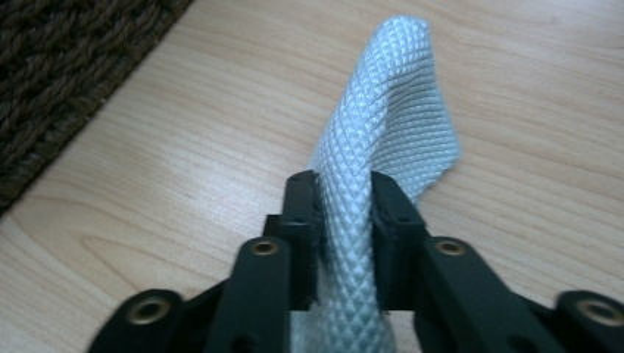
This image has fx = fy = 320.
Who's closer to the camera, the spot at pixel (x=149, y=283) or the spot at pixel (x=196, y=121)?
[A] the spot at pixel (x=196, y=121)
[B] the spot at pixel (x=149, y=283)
B
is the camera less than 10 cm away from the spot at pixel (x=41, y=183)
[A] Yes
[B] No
B
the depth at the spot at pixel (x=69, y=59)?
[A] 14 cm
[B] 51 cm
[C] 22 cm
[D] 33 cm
A
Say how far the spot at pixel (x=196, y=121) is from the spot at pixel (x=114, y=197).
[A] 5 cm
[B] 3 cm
A
